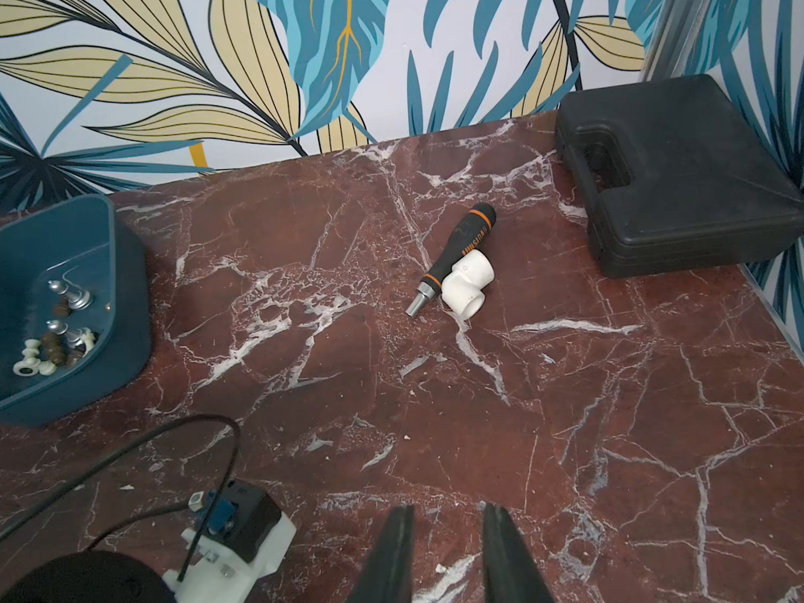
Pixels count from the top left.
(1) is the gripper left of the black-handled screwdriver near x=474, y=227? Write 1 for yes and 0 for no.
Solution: 1
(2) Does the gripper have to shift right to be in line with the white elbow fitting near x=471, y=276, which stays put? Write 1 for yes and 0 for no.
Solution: 1
